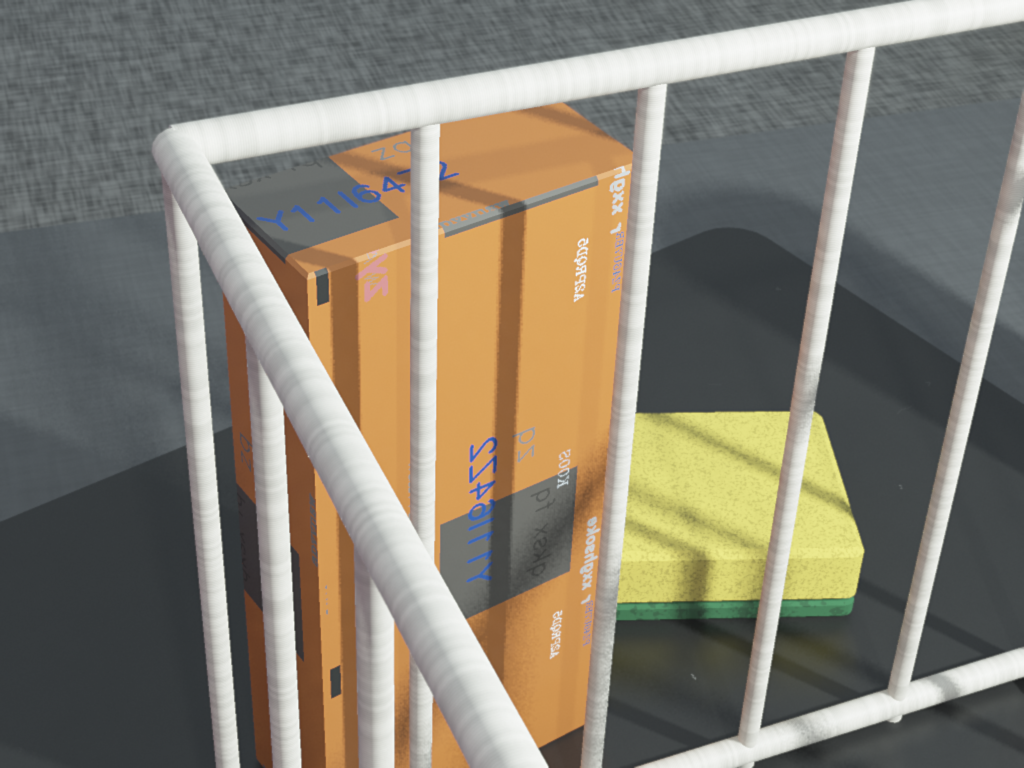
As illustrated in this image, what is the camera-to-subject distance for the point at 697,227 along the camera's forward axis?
2.288 feet

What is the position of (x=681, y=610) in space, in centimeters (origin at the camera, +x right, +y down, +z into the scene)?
(4.8, 6.4, 52.8)

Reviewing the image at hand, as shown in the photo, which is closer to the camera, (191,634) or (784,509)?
(784,509)

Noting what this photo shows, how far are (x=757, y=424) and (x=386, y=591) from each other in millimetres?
344

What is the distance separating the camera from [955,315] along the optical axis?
0.657 meters

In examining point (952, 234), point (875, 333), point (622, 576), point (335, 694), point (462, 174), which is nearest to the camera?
point (462, 174)

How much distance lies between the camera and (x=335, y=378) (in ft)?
1.227

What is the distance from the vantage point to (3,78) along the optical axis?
7.437 ft

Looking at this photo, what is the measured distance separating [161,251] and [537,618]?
0.273m

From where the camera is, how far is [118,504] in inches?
22.11

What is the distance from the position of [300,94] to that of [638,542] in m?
1.811

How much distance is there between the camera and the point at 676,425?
56.0 cm

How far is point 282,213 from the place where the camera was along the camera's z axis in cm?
37.3

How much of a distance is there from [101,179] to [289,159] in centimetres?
21.3

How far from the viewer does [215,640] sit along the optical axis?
1.259 ft

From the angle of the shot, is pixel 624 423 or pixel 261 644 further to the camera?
pixel 261 644

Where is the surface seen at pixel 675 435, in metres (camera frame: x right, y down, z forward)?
(0.049, 0.015, 0.556)
